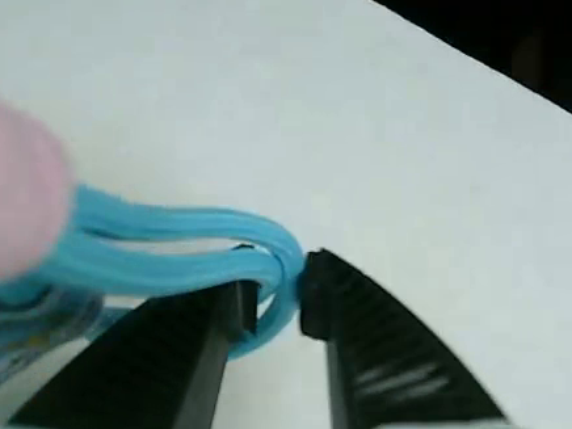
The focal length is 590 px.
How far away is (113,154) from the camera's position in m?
0.226

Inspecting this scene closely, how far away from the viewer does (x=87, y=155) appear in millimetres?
224

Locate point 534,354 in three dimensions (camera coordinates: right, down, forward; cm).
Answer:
(8.6, 4.8, 20.6)

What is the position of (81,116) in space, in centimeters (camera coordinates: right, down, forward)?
(-8.1, -3.9, 23.5)

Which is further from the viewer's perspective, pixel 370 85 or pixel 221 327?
pixel 370 85

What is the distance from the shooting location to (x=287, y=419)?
0.180 metres

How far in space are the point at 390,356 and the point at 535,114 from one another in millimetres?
218

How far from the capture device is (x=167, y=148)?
23.2 cm

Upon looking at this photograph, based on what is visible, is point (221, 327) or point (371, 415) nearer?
point (371, 415)

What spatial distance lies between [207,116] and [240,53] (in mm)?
45

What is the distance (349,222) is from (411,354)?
0.418ft

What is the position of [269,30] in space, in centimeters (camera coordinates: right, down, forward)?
(-0.8, -9.0, 28.6)

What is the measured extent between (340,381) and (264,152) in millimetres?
154

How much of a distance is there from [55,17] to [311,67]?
11.8 cm

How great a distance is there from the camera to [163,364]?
0.327 ft

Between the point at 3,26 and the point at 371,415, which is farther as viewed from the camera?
the point at 3,26

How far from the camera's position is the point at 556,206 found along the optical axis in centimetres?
24.8

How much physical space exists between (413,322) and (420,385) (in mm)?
19

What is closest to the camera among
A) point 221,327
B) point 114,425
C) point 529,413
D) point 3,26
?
point 114,425

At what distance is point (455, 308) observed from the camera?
0.212 metres

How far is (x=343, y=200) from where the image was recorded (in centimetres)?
23.2

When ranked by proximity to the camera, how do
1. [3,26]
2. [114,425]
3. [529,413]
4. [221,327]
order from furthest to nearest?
[3,26], [529,413], [221,327], [114,425]

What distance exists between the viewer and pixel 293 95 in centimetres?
26.2
